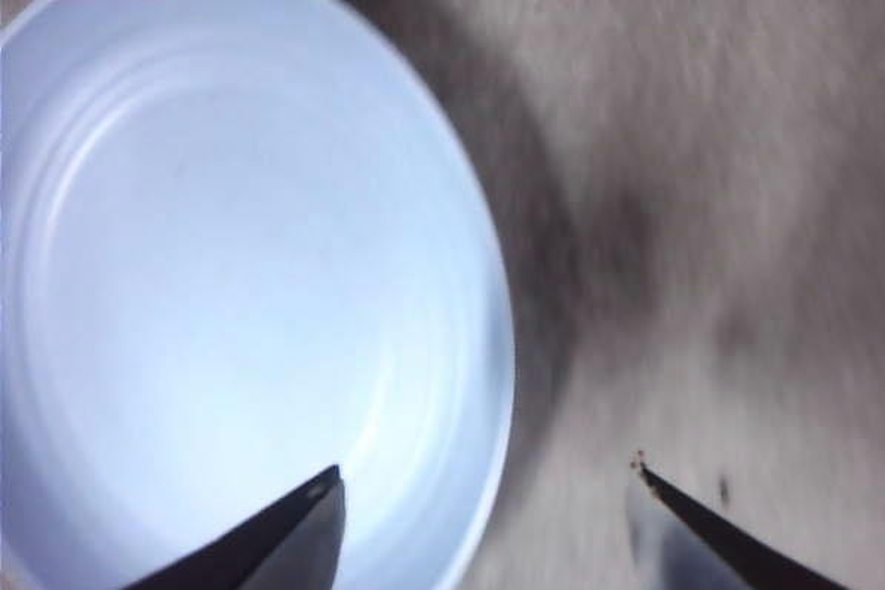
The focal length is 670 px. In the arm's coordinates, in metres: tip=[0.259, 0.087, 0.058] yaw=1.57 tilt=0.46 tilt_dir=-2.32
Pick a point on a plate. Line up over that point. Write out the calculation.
Plate: pixel (255, 288)
Where the gripper would land: (545, 440)
Gap right in the image: about -0.089 m
Gap up in the image: about 0.041 m
Image right, in the arm's axes = (cos(yaw), sin(yaw)) = (cos(1.57), sin(1.57)) = (0.001, 1.000)
Image up, in the arm's axes = (-sin(yaw), cos(yaw)) = (-1.000, 0.001)
Move = gap right * image right + gap up * image up = -0.089 * (0.001, 1.000) + 0.041 * (-1.000, 0.001) = (-0.041, -0.089) m
New position = tip + move = (0.259, 0.087) + (-0.041, -0.089) = (0.218, -0.002) m
Distance to move = sqrt((-0.041)^2 + (-0.089)^2) = 0.098 m
Already lined up (within 0.02 m)? 0.098 >= 0.02, so no
